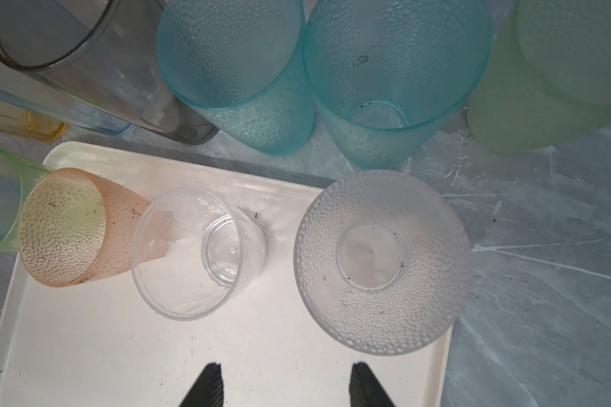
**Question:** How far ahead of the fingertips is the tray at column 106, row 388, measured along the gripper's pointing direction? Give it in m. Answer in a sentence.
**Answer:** The along-axis distance from the fingertips to the tray at column 106, row 388 works out to 0.108 metres.

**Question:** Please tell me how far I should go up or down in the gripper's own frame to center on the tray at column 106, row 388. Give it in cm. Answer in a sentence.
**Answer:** The gripper's vertical error to the tray at column 106, row 388, expressed in its own frame, is 16.4 centimetres down.

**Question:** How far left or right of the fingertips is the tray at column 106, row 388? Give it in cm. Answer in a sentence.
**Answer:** The left/right displacement of the tray at column 106, row 388 relative to the tool tip is 16.0 centimetres left.

